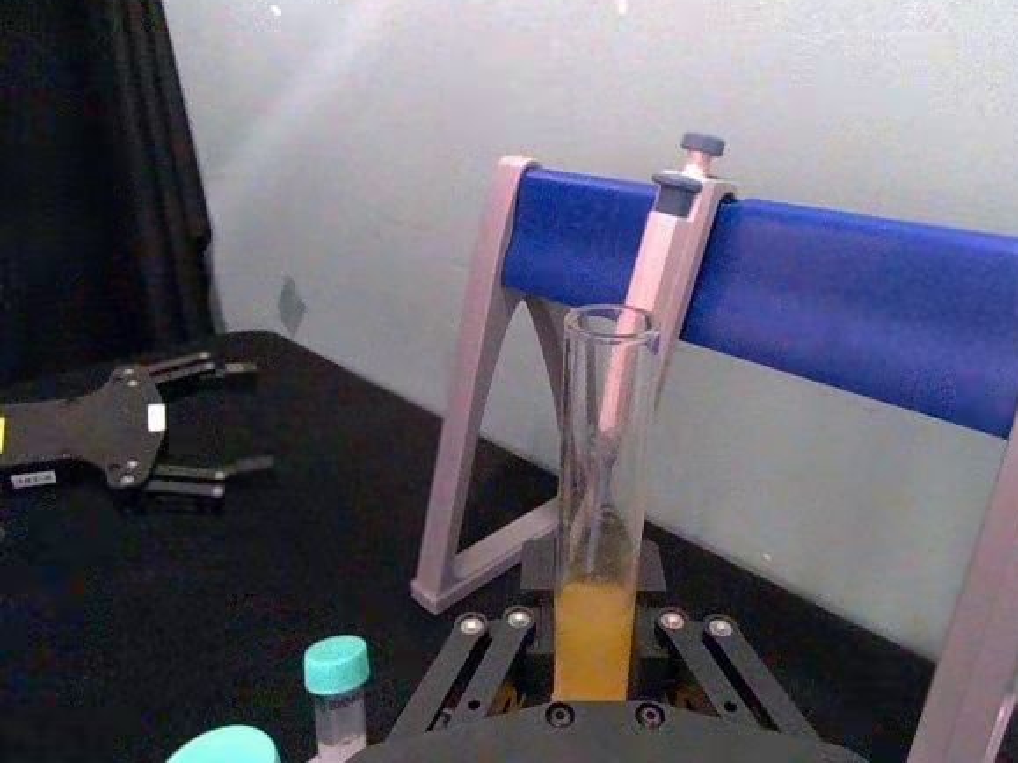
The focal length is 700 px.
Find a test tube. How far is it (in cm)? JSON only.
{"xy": [338, 670], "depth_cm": 23.5}
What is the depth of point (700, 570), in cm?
47.6
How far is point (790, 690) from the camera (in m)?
0.381
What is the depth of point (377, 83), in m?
0.626
